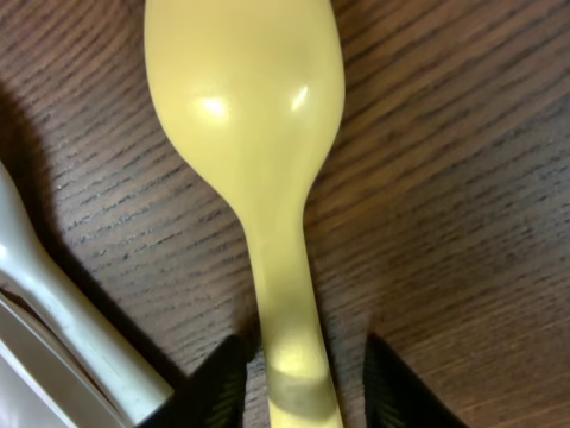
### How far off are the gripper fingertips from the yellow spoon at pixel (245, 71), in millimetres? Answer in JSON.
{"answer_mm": 66}

